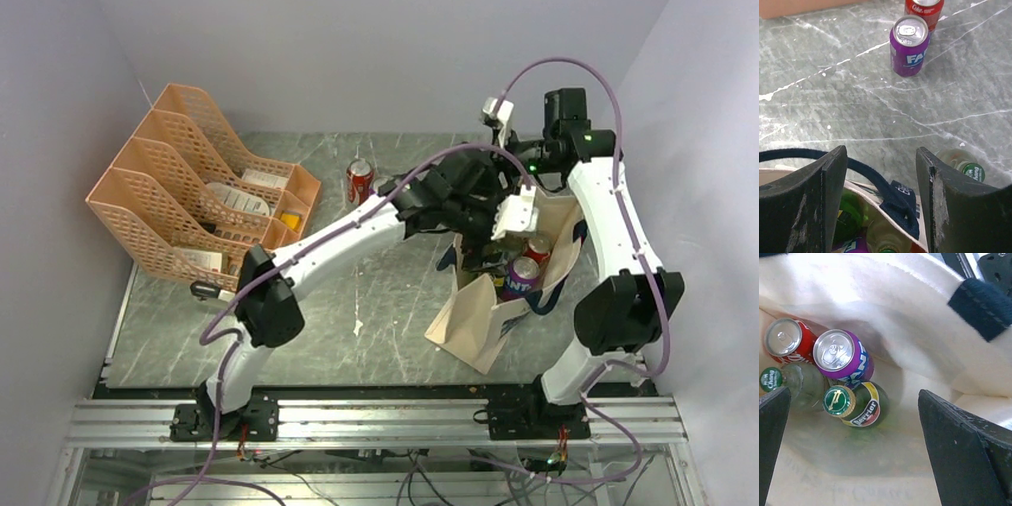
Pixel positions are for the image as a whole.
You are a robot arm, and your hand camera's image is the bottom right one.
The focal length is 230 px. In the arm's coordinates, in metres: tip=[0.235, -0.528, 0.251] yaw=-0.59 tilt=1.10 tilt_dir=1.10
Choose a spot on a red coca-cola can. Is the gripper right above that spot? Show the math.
Red coca-cola can: at (788, 339)
Where the gripper would land: (886, 405)
Offset right in the picture: about -0.125 m
Offset up in the picture: about 0.086 m
Picture right, in the arm's axes = (cos(yaw), sin(yaw)) = (cos(-0.59), sin(-0.59)) = (0.831, -0.556)
Picture up, in the arm's axes = (-sin(yaw), cos(yaw)) = (0.556, 0.831)
Move = offset right * picture right + offset up * picture up = -0.125 * (0.831, -0.556) + 0.086 * (0.556, 0.831) = (-0.056, 0.141) m
Target = tip + move = (0.235, -0.528) + (-0.056, 0.141) = (0.179, -0.387) m
Length of the move = sqrt((-0.056)^2 + 0.141^2) = 0.152 m
Lined up (within 0.02 m)? 0.152 >= 0.02, so no
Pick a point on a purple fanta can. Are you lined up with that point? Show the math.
Purple fanta can: at (839, 353)
Where the gripper would land: (886, 405)
Offset right in the picture: about -0.052 m
Offset up in the picture: about 0.061 m
Picture right, in the arm's axes = (cos(yaw), sin(yaw)) = (cos(-0.59), sin(-0.59)) = (0.831, -0.556)
Picture up, in the arm's axes = (-sin(yaw), cos(yaw)) = (0.556, 0.831)
Move = offset right * picture right + offset up * picture up = -0.052 * (0.831, -0.556) + 0.061 * (0.556, 0.831) = (-0.009, 0.080) m
Target = tip + move = (0.235, -0.528) + (-0.009, 0.080) = (0.226, -0.448) m
Length of the move = sqrt((-0.009)^2 + 0.080^2) = 0.081 m
Lined up (within 0.02 m)? 0.081 >= 0.02, so no
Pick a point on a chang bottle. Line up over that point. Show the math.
Chang bottle: at (785, 381)
Where the gripper would land: (886, 405)
Offset right in the picture: about -0.096 m
Offset up in the picture: about 0.021 m
Picture right, in the arm's axes = (cos(yaw), sin(yaw)) = (cos(-0.59), sin(-0.59)) = (0.831, -0.556)
Picture up, in the arm's axes = (-sin(yaw), cos(yaw)) = (0.556, 0.831)
Move = offset right * picture right + offset up * picture up = -0.096 * (0.831, -0.556) + 0.021 * (0.556, 0.831) = (-0.068, 0.071) m
Target = tip + move = (0.235, -0.528) + (-0.068, 0.071) = (0.167, -0.457) m
Length of the move = sqrt((-0.068)^2 + 0.071^2) = 0.098 m
Lined up before moving (within 0.02 m)? 0.098 >= 0.02, so no
